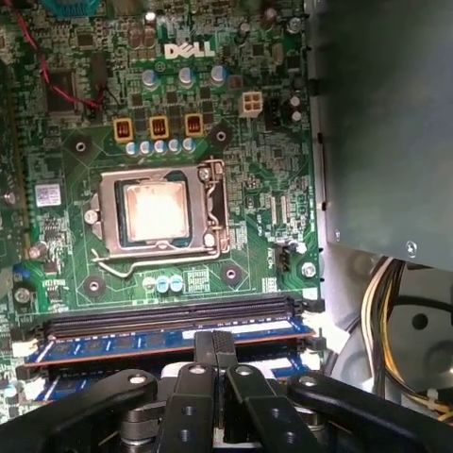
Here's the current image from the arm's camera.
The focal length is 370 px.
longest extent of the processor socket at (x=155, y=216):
73 millimetres
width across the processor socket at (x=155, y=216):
51 millimetres
